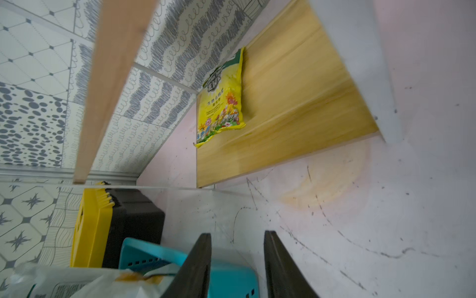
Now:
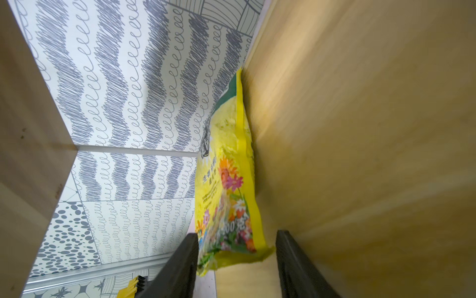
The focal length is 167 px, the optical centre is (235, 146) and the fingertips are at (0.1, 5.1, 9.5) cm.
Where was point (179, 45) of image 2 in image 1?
[200, 4]
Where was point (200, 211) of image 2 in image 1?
[203, 120]
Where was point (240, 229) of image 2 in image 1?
[235, 117]
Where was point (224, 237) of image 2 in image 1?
[227, 120]
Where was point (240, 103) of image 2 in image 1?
[240, 68]
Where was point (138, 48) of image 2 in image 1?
out of view
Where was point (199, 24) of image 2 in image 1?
out of view
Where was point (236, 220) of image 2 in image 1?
[233, 114]
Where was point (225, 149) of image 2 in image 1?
[231, 88]
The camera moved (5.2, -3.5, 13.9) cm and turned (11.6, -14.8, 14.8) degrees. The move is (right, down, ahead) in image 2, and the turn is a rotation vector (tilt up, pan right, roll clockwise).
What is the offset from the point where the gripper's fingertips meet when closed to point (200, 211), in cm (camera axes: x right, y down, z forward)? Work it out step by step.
Match in image 1: (203, 120)
Lens distortion: small, but non-square pixels can throw off triangulation
Estimated depth ≈ 14.5 cm
Right of the camera ≈ -3.1 cm
Down from the camera ≈ 5.3 cm
From the fingertips = (right, down, depth) - fingertips = (-3.1, 5.3, 14.5) - (0.1, 5.1, 9.5) = (-3.2, 0.2, 5.0) cm
Would closing now pinch that exact spot? no
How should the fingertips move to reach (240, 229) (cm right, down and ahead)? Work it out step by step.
Match in image 1: (235, 117)
Lens distortion: small, but non-square pixels can throw off triangulation
Estimated depth ≈ 8.3 cm
Right of the camera ≈ 0.2 cm
Down from the camera ≈ 3.9 cm
From the fingertips = (right, down, depth) - fingertips = (0.2, 3.9, 8.3) - (0.1, 5.1, 9.5) = (0.1, -1.2, -1.2) cm
Would closing now pinch that exact spot? maybe
